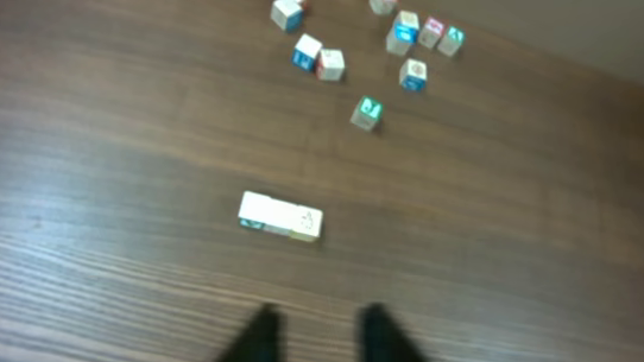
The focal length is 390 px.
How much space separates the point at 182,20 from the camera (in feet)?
1.727

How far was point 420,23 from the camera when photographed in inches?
25.86

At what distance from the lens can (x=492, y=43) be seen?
0.688m

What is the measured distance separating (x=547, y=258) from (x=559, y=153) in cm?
19.2

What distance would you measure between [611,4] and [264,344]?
31.58 inches

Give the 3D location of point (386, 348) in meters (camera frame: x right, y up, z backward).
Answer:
(0.012, -0.030, -0.069)

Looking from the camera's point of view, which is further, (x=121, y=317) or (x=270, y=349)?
(x=121, y=317)

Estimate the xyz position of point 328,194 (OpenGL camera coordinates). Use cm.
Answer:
(0.8, -1.7, -48.4)

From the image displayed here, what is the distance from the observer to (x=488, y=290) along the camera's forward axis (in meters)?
0.493

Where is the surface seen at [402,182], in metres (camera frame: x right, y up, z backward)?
(0.109, -0.002, -0.521)

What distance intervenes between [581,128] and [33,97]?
814mm

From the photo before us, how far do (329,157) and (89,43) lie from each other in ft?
1.077

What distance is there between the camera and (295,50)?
0.530 m

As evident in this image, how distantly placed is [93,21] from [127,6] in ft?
0.161

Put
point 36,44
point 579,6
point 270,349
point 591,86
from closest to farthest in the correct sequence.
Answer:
point 270,349 < point 36,44 < point 579,6 < point 591,86

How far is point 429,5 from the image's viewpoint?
669mm

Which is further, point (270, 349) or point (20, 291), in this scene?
point (20, 291)

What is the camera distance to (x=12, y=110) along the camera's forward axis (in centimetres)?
42.1

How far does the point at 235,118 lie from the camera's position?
490 mm

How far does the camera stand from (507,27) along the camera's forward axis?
0.690m

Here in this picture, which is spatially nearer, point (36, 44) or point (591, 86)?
point (36, 44)

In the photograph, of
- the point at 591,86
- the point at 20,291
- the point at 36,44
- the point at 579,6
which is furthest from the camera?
the point at 591,86

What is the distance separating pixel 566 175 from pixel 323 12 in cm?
46.7
